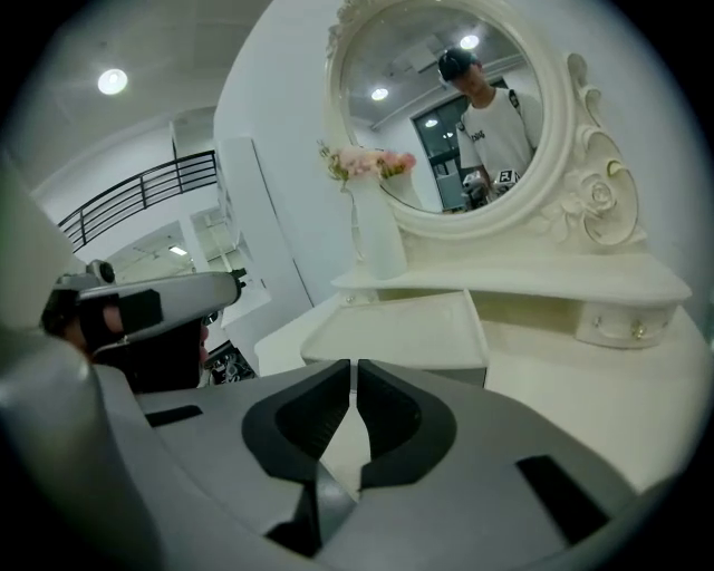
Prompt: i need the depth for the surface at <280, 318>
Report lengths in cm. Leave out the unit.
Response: 106.6

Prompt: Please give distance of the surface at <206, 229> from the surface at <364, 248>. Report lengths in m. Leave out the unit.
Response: 4.715

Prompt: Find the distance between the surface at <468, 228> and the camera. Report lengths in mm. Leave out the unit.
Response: 290

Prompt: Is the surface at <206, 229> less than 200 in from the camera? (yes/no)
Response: Yes

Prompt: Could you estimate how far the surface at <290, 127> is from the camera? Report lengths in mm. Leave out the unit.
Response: 537

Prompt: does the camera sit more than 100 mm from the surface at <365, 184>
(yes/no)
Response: Yes

